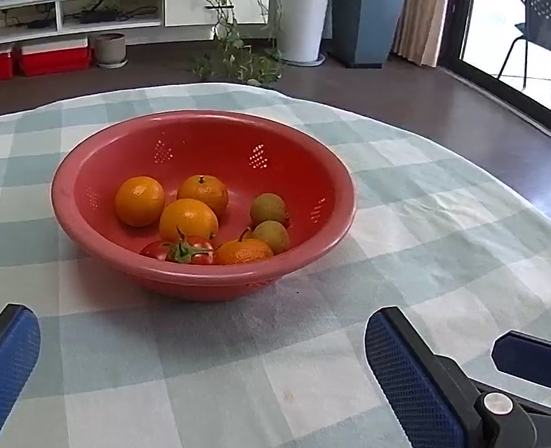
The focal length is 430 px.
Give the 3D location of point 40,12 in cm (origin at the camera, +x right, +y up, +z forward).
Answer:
(-113.8, 104.9, 173.2)

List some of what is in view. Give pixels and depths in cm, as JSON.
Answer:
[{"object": "green-white checked cloth", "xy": [145, 444], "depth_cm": 18.1}, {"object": "tomato", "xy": [187, 251], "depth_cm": 22.7}, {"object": "red colander bowl", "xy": [89, 192], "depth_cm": 27.6}]

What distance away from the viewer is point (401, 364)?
0.098 metres

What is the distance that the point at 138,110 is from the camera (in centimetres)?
46.7

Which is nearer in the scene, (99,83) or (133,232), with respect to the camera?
(133,232)

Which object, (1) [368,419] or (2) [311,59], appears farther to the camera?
(2) [311,59]

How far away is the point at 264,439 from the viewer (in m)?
0.195

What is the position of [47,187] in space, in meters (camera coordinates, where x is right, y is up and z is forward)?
(-0.193, 0.029, 0.331)

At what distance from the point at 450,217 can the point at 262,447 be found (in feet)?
0.860

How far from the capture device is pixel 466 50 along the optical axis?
2471 millimetres

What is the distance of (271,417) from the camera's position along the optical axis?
20.5 cm

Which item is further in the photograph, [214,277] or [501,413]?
[214,277]

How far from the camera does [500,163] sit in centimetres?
161.0

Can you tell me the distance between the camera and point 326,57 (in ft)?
7.715

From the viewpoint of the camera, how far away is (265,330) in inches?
9.75

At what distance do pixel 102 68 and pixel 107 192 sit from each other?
6.224ft

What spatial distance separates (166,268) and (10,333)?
4.47 inches

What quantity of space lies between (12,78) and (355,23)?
1793mm
